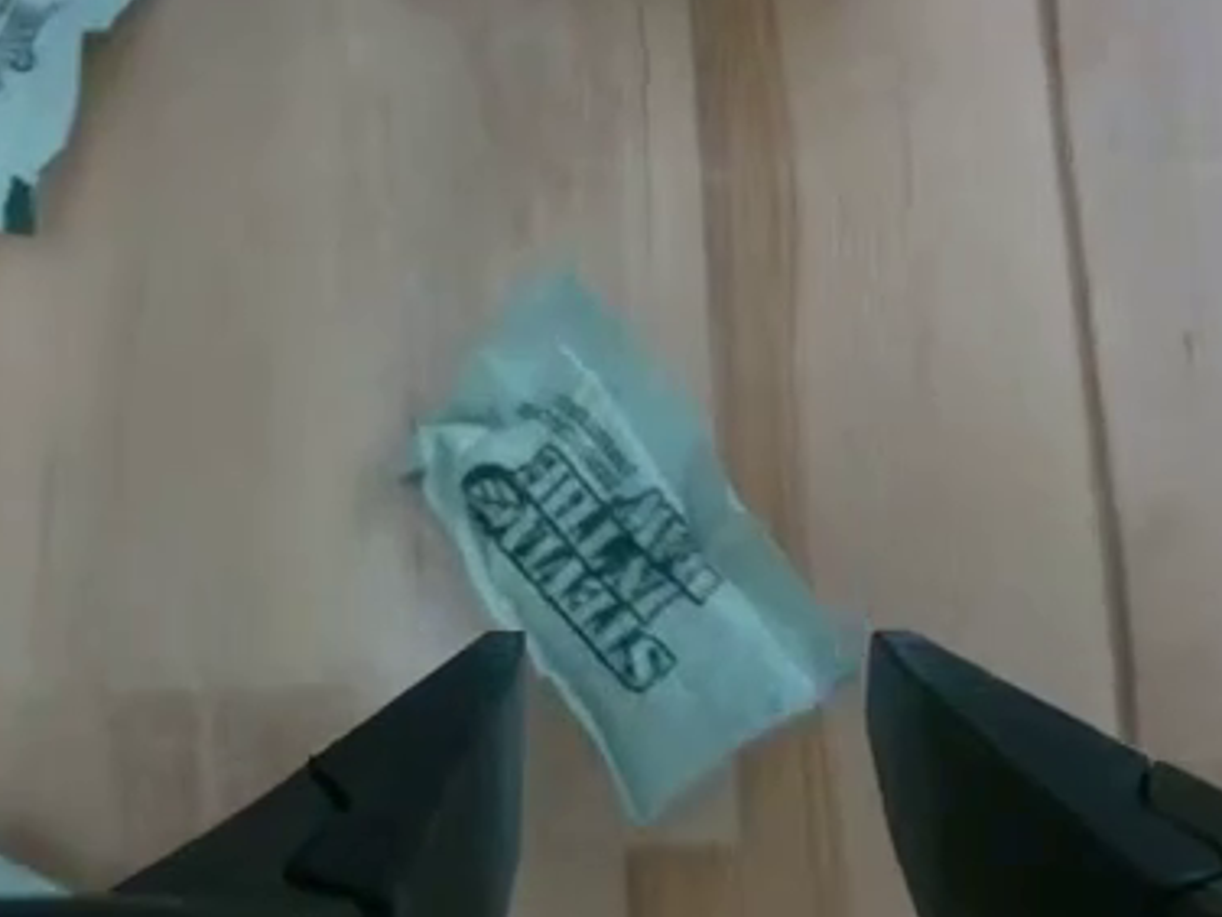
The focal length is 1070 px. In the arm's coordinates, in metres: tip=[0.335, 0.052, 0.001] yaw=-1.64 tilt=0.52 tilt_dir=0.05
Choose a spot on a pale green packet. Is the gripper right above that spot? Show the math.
Pale green packet: at (622, 560)
Spot straight below the gripper: (721, 688)
Error right in the picture ≈ -0.011 m
Error up in the picture ≈ 0.014 m
Picture right, in the arm's axes = (cos(yaw), sin(yaw)) = (cos(-1.64), sin(-1.64)) = (-0.069, -0.998)
Picture up, in the arm's axes = (-sin(yaw), cos(yaw)) = (0.998, -0.069)
Move = error right × picture right + error up × picture up = -0.011 × (-0.069, -0.998) + 0.014 × (0.998, -0.069) = (0.015, 0.010) m
Goal = tip + move = (0.335, 0.052) + (0.015, 0.010) = (0.350, 0.062) m
Length of the move = √(0.015² + 0.010²) = 0.018 m
Lined up (within 0.02 m)? 0.018 < 0.02, so yes
